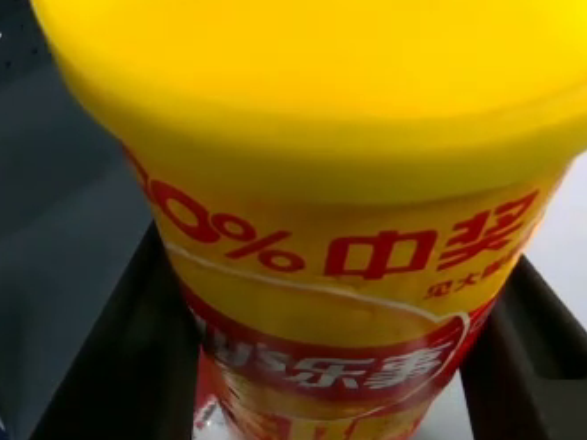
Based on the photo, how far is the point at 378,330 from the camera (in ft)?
0.228

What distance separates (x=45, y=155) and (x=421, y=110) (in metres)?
0.426

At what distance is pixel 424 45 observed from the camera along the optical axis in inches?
1.91

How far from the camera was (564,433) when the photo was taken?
2.75 inches

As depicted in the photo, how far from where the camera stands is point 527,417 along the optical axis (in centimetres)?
7.5

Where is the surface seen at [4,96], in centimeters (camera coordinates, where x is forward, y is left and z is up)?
(46.8, 23.6, 10.0)

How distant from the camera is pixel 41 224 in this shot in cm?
37.8

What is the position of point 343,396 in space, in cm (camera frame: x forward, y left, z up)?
(8.4, -0.7, -2.6)

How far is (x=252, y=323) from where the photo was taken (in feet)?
0.238

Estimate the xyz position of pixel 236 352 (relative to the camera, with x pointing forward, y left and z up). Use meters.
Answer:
(0.082, 0.008, -0.019)

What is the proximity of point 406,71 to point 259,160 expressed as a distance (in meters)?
0.014

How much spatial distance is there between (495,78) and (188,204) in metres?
0.030

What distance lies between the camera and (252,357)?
0.264 ft

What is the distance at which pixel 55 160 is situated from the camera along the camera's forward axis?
16.50 inches

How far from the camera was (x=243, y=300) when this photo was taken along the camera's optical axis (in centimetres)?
6.9
